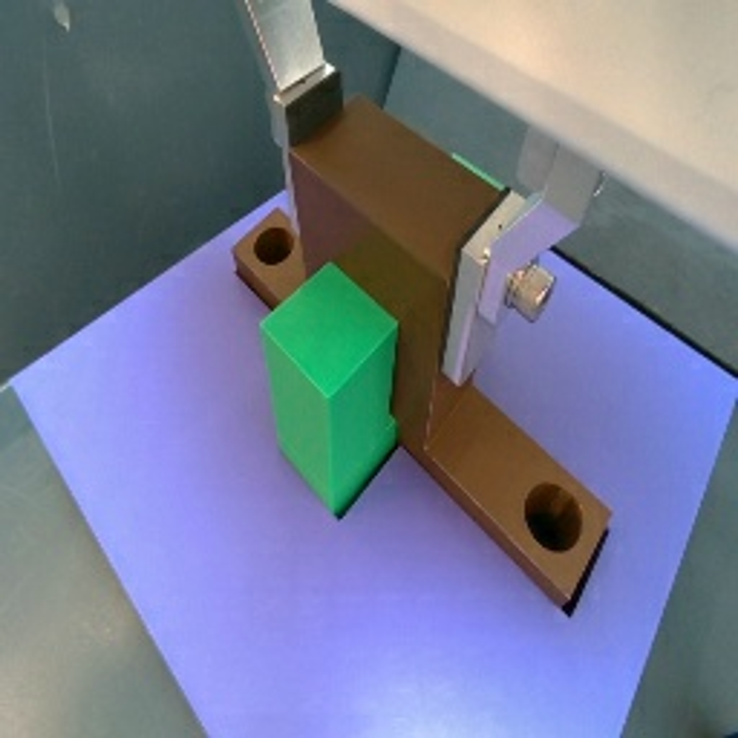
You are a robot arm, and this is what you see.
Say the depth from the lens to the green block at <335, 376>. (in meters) 0.129
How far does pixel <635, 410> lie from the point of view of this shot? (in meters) 0.196
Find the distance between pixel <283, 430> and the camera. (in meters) 0.163
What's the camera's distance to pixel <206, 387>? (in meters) 0.189
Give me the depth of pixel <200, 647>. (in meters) 0.139
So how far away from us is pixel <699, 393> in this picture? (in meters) 0.203
